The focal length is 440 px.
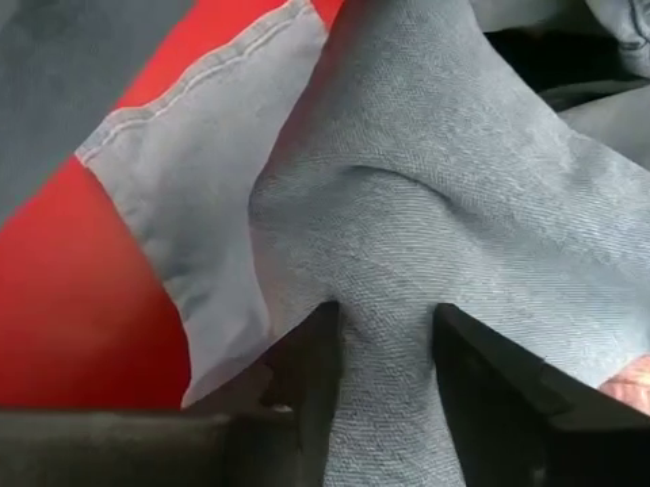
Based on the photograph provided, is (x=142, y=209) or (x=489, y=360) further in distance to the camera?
(x=142, y=209)

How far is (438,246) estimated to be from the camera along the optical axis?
10.9 cm

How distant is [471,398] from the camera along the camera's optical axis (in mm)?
81

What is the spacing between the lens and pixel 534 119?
0.381 ft

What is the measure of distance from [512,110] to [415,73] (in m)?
0.028

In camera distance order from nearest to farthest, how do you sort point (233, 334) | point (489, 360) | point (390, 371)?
point (489, 360)
point (390, 371)
point (233, 334)

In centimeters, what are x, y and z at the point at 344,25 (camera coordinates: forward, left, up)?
(11.9, -0.5, 5.9)

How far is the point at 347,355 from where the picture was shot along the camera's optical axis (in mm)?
102

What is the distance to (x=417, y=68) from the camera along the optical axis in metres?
0.109

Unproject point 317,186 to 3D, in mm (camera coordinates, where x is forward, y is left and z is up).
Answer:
(115, 2, 15)

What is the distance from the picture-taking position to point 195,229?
23.1 cm

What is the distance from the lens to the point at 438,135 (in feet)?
0.358

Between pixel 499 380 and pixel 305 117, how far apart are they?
0.082 meters

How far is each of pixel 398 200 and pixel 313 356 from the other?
0.165 ft

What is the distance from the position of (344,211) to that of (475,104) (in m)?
0.043

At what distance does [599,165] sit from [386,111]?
0.199 feet

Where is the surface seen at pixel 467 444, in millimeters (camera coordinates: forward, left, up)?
(83, -28, -39)

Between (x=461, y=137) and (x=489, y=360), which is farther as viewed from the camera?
(x=461, y=137)

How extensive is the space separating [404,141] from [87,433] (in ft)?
0.304

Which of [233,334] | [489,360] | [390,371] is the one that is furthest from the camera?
[233,334]

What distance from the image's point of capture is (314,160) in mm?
114

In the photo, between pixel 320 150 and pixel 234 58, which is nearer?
pixel 320 150

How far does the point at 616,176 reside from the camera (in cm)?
11.6
